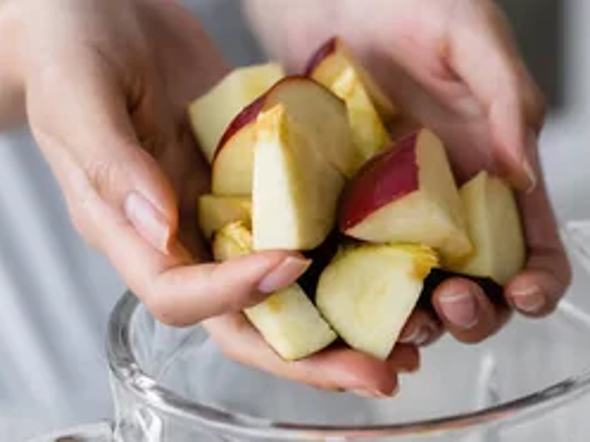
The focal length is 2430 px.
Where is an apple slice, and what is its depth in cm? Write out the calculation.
Pixel: (298, 110)
Edge pixels: (212, 160), (346, 108)
Span in the image = √((346 − 212)² + (160 − 108)²) = 144 px
Physical span ≈ 4.2 cm
Depth = focal length × physical span ÷ span in the image = 2430 × 4.2 ÷ 144 = 70.9 cm
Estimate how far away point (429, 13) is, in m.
0.823
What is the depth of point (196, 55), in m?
0.852
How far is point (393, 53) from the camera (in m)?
0.848
